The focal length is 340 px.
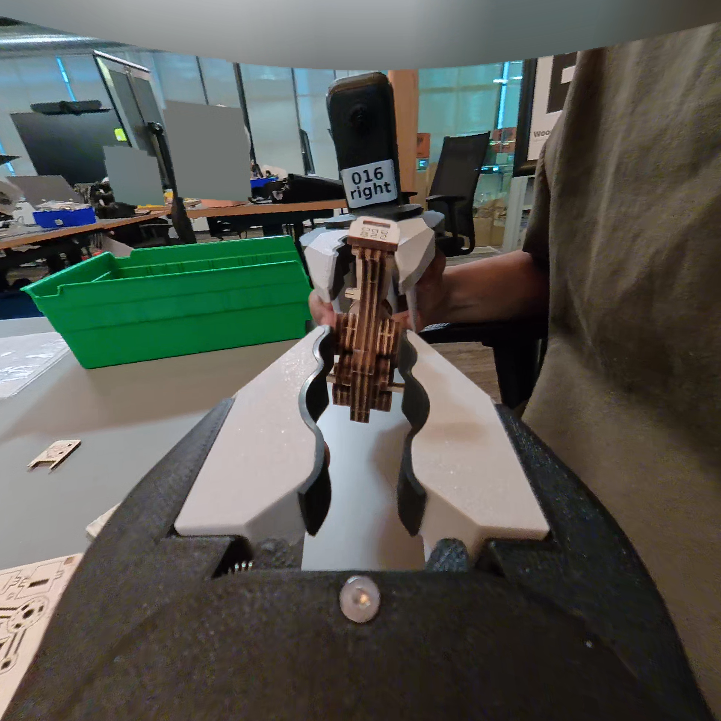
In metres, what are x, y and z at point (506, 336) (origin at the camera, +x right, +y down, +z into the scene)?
(0.165, -0.027, 0.385)

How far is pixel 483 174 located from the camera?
427.3 cm

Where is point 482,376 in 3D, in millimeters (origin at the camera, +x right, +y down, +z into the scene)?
(598, 77, 1663)

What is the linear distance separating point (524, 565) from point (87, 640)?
0.07 metres

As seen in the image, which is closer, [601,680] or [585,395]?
[601,680]

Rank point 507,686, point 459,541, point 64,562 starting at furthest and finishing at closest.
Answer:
point 64,562 → point 459,541 → point 507,686

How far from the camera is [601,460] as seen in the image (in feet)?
0.59

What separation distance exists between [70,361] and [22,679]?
390mm

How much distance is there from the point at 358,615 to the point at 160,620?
28 millimetres

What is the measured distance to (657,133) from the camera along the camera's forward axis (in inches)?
6.40

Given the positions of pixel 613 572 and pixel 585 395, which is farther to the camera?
pixel 585 395

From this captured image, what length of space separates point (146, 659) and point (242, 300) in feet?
1.30

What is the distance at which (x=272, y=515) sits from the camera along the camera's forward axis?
66 millimetres

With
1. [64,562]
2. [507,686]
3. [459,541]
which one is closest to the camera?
[507,686]

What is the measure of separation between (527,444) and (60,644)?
3.53 inches

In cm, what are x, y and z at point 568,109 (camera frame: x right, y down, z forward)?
(13.8, -16.6, 22.7)

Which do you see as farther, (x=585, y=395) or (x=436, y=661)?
(x=585, y=395)

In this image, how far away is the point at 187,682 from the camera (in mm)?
42

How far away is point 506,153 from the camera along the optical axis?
4.12 m

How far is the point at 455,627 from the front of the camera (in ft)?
0.15

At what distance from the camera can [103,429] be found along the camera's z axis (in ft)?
1.01

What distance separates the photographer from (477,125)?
4.81 metres

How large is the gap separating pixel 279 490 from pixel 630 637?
6.1cm
